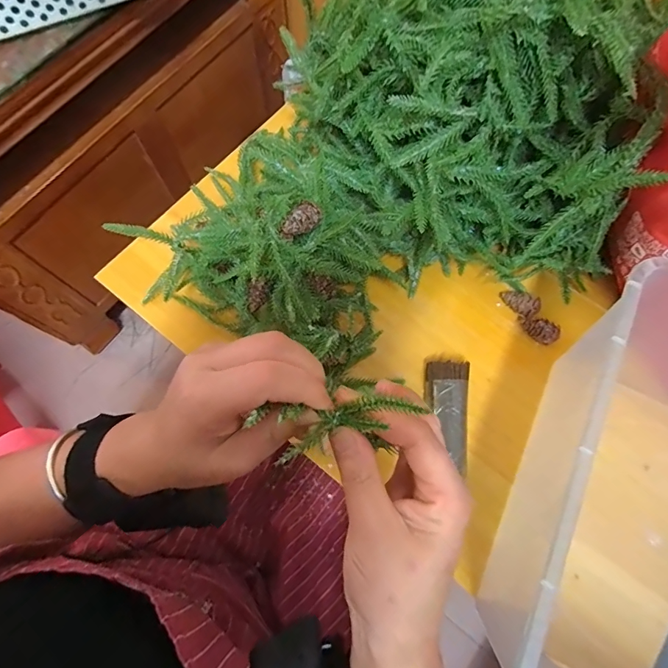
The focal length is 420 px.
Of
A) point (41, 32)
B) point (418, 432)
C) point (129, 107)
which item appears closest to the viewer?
point (418, 432)

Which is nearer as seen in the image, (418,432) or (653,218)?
(418,432)

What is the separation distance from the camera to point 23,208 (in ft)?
1.95

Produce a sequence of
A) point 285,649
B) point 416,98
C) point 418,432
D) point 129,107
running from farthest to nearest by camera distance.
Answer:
point 129,107
point 416,98
point 285,649
point 418,432

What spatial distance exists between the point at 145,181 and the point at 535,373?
71.0 cm

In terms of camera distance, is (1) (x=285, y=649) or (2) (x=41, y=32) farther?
(2) (x=41, y=32)

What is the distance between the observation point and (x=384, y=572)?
183 millimetres

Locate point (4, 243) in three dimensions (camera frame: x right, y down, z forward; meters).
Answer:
(-0.477, -0.131, 0.600)

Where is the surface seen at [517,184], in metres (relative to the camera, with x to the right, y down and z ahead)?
(0.168, -0.137, 0.380)

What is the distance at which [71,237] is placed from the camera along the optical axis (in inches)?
27.33

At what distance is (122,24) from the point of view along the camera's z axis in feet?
1.76

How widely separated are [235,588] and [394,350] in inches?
10.38

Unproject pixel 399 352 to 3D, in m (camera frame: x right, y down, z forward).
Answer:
(0.064, 0.018, 0.406)

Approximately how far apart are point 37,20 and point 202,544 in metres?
0.61

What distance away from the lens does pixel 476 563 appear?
0.35 metres

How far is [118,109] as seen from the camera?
0.64m

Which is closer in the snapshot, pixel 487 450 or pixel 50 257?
pixel 487 450

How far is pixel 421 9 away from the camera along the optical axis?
313 mm

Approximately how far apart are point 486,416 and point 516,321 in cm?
10.2

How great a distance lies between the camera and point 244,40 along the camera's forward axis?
76.3cm

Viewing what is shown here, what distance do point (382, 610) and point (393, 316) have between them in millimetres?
277

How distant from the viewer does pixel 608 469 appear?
37.9 cm

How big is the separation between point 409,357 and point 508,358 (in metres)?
0.10
